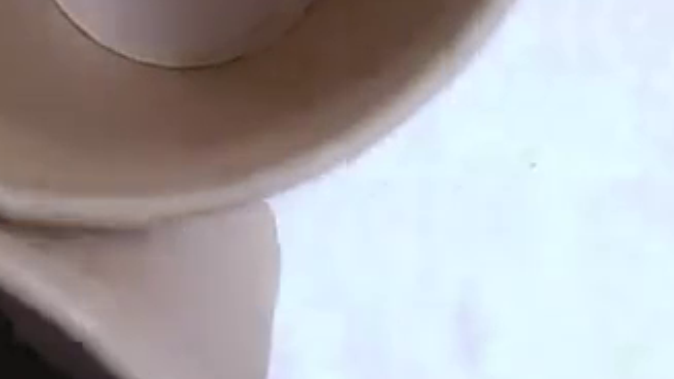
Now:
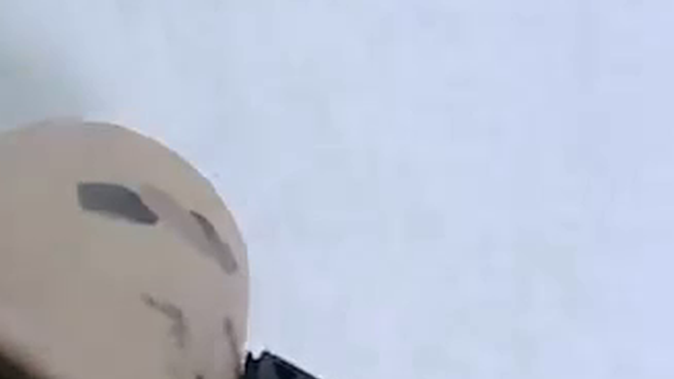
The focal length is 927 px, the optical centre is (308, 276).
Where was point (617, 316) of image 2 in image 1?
out of view
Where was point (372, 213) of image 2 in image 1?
out of view
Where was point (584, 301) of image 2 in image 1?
out of view
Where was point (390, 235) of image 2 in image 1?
out of view
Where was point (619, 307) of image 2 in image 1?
out of view
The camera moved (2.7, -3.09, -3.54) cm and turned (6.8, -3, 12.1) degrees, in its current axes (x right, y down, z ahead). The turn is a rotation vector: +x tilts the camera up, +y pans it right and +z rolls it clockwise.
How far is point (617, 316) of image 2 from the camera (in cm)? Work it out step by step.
In image 1: out of view, so can't triangulate
Estimated depth ≈ 21.2 cm
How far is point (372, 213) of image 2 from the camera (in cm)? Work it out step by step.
In image 1: out of view, so can't triangulate
Estimated depth ≈ 20.4 cm
